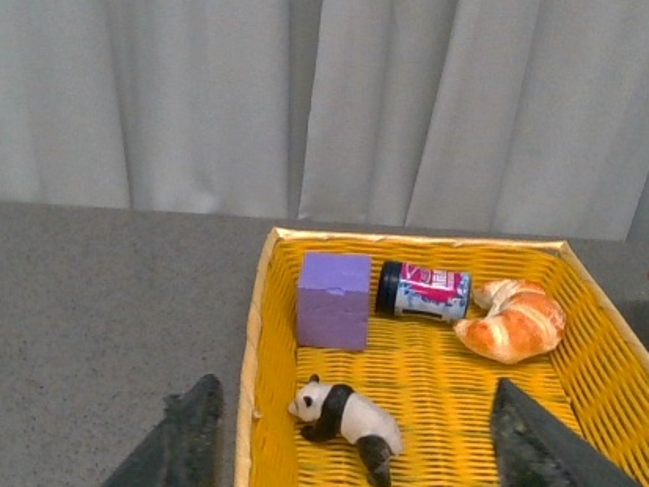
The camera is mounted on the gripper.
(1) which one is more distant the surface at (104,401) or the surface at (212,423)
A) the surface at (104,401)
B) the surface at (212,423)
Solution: A)
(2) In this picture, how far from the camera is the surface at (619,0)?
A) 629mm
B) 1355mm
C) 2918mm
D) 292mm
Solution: A)
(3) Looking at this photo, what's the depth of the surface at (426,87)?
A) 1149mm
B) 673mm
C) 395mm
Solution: B)
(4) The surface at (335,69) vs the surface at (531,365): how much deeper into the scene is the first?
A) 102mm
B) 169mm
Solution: A)
